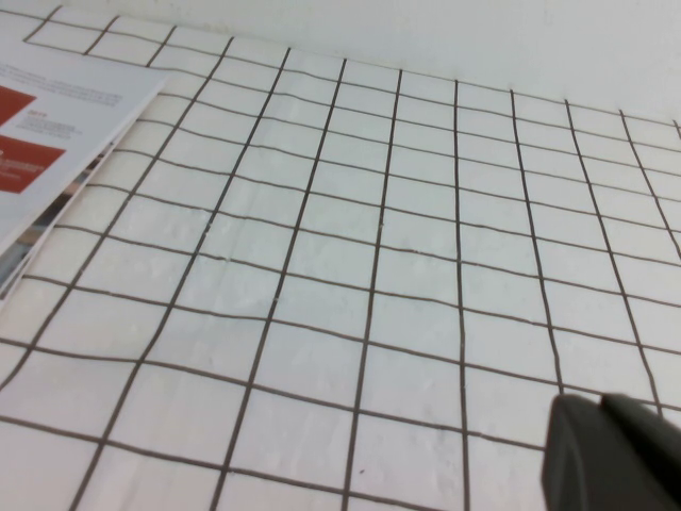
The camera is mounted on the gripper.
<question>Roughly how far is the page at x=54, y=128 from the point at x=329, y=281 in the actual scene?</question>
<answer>Roughly 0.199 m</answer>
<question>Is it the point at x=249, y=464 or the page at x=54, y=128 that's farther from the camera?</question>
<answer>The page at x=54, y=128</answer>
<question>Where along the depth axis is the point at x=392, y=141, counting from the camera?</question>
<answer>Roughly 0.470 m</answer>
